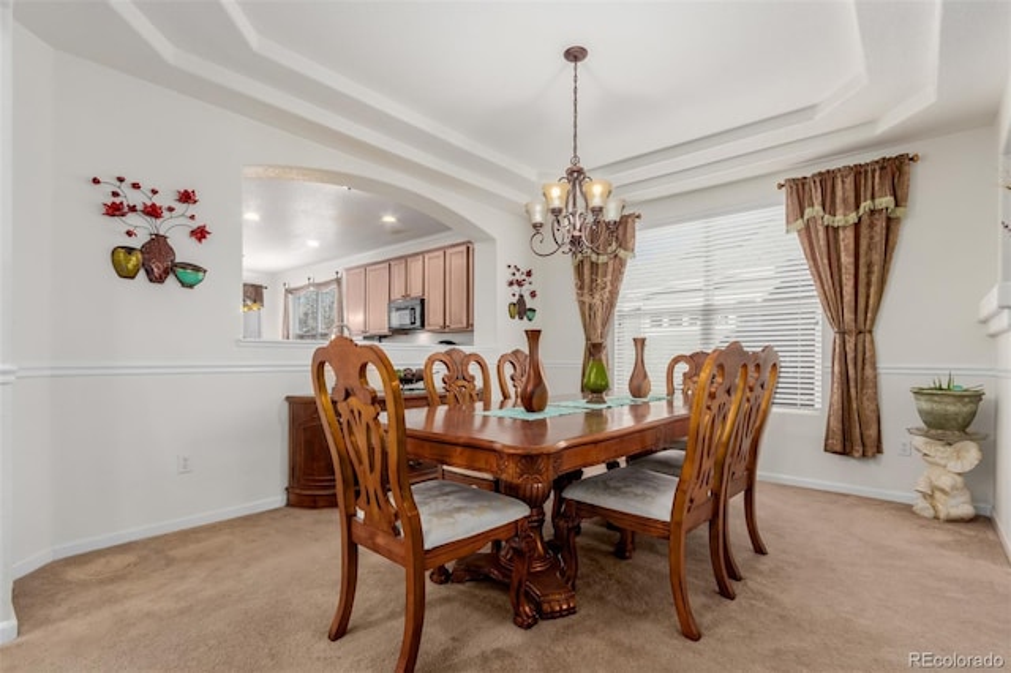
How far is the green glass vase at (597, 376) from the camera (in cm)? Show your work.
Edges: (596, 342), (596, 403)
True size ≈ 32.7 cm
Apparent size = 403 − 342 = 61 px
Focal length ≈ 500 px
Distance from the camera = focal length × true size ÷ apparent size = 500 × 32.7 ÷ 61 = 268.0 cm
